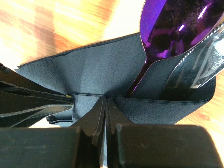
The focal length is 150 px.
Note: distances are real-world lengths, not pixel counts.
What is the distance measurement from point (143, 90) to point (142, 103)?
0.011 meters

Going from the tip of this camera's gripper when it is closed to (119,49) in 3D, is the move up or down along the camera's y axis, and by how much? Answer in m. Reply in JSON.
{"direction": "up", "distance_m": 0.044}

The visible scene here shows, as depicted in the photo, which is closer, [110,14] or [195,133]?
[195,133]

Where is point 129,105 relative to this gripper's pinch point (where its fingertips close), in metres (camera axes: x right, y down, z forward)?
(0.022, 0.002, -0.016)

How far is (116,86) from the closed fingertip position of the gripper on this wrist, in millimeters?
23

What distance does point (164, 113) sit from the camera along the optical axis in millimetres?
124

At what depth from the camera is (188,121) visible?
0.129 metres

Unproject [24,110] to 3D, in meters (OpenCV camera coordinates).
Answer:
(-0.063, 0.019, 0.105)

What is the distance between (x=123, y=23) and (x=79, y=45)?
0.146ft

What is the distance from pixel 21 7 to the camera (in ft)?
0.437

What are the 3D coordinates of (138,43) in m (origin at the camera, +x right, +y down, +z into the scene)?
(0.019, -0.029, 0.108)

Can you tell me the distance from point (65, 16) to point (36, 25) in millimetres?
37

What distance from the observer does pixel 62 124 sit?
20.0cm

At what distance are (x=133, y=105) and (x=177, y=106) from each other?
0.112ft

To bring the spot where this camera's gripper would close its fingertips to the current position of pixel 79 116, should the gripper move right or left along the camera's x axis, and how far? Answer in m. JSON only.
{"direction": "left", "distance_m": 0.032}

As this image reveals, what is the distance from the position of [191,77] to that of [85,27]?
0.287 feet

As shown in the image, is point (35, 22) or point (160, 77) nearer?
point (160, 77)

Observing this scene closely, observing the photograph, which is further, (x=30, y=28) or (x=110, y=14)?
(x=30, y=28)

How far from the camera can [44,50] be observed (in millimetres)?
151

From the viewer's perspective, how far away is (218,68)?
0.097 metres

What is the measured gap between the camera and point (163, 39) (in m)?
0.096

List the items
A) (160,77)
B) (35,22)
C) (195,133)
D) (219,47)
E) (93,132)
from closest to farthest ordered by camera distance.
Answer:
(195,133)
(93,132)
(219,47)
(160,77)
(35,22)

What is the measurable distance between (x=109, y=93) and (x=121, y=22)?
0.217ft

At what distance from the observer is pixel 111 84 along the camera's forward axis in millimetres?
138

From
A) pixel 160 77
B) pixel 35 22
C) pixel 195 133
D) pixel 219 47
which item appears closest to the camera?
pixel 195 133

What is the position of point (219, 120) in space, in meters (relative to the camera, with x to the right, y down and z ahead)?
(0.082, 0.028, 0.118)

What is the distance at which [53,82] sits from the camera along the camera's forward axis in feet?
0.552
